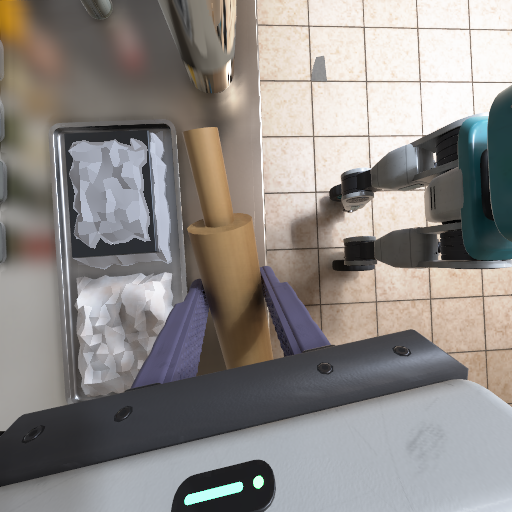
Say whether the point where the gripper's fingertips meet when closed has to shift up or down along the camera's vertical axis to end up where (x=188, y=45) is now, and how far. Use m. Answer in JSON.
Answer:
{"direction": "up", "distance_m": 0.318}

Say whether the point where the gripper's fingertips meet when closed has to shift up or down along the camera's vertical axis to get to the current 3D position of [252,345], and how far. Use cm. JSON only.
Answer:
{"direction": "down", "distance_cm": 4.9}

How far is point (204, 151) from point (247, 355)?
15.9cm

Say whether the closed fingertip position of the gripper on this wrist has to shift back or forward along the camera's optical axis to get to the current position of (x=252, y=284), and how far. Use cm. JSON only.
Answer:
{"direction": "back", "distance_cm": 3.5}

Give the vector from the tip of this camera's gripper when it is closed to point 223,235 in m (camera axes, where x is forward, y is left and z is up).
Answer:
(-0.059, 0.001, 0.039)

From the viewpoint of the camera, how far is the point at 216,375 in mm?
72

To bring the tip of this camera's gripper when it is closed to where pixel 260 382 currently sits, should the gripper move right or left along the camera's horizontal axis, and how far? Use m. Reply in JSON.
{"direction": "right", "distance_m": 0.021}

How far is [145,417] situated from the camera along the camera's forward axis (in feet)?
0.201

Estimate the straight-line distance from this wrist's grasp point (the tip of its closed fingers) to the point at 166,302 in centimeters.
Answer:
22.6

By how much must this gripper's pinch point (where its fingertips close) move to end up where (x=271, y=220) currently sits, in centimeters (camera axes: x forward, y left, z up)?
(110.7, -10.9, 23.1)

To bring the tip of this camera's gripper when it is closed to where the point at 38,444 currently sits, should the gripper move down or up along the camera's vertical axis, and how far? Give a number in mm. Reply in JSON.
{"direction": "down", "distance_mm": 23}

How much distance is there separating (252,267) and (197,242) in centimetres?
4.3

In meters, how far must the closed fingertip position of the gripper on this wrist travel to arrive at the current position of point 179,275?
0.228

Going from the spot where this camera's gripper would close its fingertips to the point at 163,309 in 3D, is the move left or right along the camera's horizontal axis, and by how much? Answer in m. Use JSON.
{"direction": "left", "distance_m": 0.131}

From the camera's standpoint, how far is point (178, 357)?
101 mm

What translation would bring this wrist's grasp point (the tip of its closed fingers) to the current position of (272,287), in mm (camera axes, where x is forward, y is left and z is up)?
(-51, -31, 5)

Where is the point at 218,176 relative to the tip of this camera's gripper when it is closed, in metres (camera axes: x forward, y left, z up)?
(-0.060, 0.004, 0.077)

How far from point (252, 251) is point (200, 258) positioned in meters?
0.037

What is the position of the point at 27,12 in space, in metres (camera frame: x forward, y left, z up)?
(0.396, 0.398, 0.424)

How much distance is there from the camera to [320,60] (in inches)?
52.83
